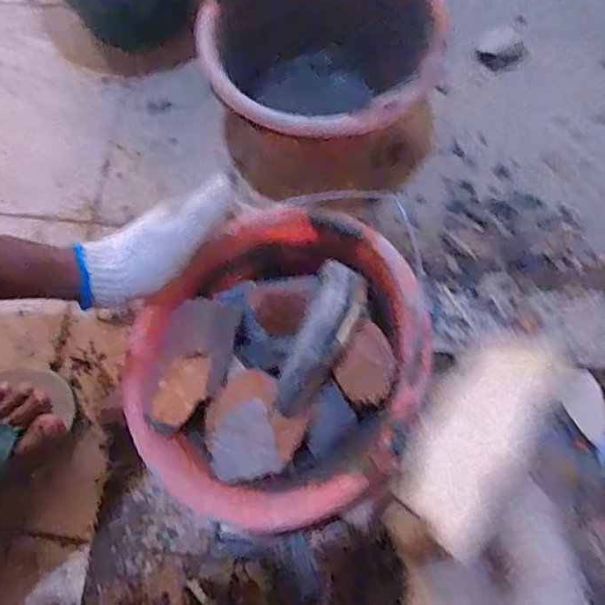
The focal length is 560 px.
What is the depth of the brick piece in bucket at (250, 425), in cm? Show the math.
Endpoints: (255, 368), (255, 479)
Real size: about 9.1 cm
Apparent size = 479 - 368 = 111 px
Depth = focal length * real size / apparent size = 560 * 9.1 / 111 = 45.9 cm
